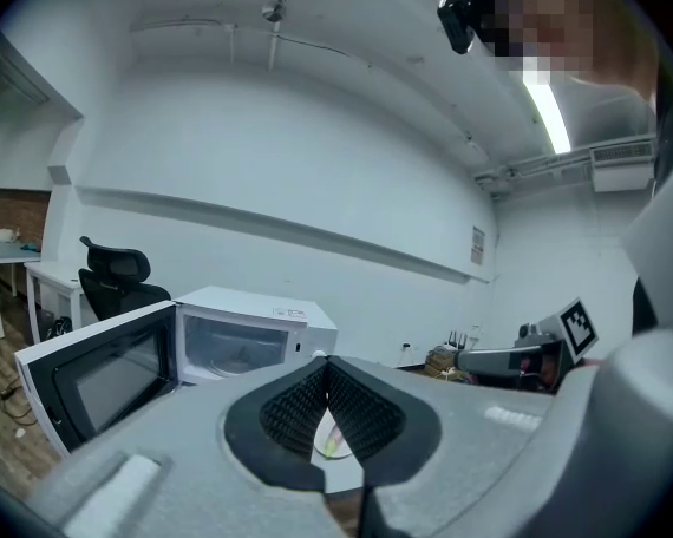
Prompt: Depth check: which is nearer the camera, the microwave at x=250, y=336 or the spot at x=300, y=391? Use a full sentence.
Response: Between the spot at x=300, y=391 and the microwave at x=250, y=336, the nearer to the camera turns out to be the spot at x=300, y=391.

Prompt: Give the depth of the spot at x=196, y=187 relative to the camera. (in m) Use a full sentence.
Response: In this image, the depth of the spot at x=196, y=187 is roughly 1.102 m.

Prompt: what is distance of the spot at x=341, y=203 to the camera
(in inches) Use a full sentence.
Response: The spot at x=341, y=203 sits 60.5 in from the camera.

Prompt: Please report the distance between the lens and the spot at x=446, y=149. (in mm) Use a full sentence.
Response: From the viewpoint of this photo, the spot at x=446, y=149 is 2057 mm away.

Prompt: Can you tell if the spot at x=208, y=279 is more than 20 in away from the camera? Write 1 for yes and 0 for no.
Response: 1

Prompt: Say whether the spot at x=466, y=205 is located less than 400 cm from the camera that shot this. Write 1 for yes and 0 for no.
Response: 1

